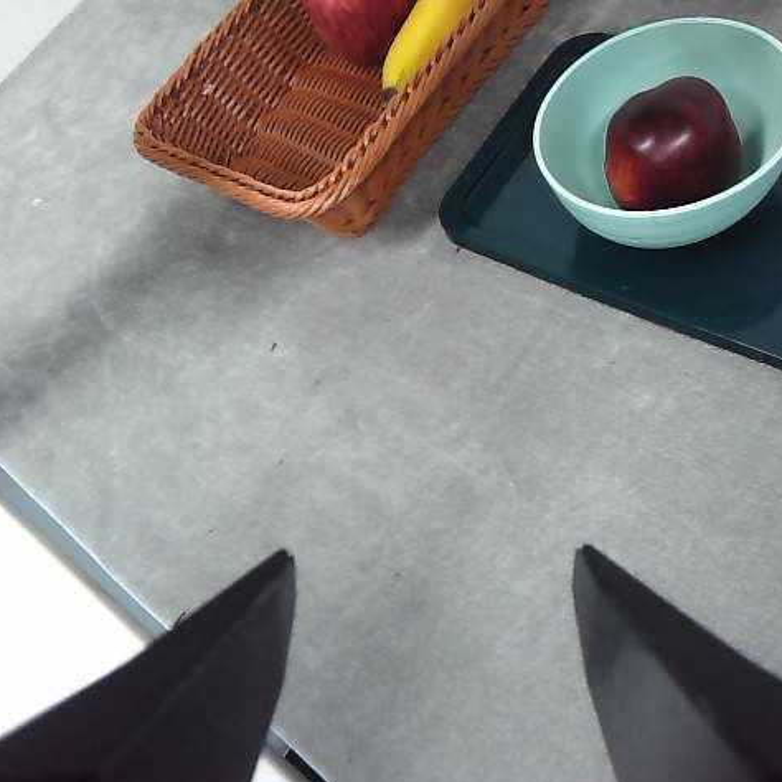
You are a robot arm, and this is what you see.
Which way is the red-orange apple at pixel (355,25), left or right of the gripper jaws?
left

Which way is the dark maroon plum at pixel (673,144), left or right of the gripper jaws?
right

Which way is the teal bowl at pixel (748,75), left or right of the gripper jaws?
right

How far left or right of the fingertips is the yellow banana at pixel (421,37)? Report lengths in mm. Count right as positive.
-6

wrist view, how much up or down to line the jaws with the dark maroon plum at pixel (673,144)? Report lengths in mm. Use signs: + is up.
55

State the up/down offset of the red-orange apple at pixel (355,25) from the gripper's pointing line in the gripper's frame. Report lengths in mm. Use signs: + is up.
119

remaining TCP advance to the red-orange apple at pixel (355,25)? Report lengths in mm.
428

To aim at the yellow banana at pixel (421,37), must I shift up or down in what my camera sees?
up

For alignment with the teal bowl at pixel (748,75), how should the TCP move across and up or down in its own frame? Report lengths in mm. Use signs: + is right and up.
(150, 85)

